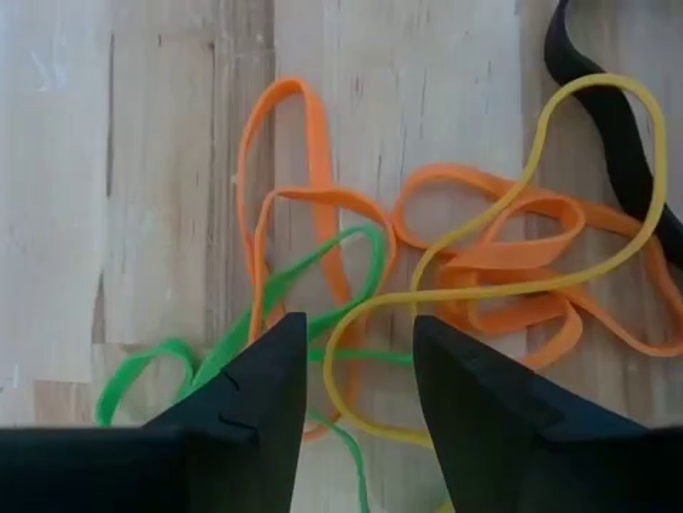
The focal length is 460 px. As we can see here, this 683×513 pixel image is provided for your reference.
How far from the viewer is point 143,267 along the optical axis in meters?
0.143

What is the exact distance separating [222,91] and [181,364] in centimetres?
8.4

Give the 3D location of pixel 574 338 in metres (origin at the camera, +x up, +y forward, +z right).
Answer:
(-0.020, 0.115, 0.057)

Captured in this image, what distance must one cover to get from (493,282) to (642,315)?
0.117 ft

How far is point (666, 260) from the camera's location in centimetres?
11.3

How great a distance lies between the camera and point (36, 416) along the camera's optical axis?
149mm

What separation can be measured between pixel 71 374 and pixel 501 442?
0.138 meters

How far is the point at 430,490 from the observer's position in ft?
0.405

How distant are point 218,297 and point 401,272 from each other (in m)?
0.055

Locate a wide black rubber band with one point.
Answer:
[669,218]

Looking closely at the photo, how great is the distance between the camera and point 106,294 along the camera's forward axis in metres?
0.145

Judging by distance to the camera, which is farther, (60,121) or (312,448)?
(60,121)

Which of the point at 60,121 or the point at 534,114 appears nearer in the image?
the point at 534,114

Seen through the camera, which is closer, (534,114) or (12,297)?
(534,114)

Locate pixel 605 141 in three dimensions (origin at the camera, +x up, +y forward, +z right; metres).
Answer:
(0.029, 0.117, 0.066)

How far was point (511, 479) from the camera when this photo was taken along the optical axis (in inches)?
2.50

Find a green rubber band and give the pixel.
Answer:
(318, 327)

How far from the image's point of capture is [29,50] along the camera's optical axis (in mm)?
154

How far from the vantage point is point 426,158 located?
0.415ft
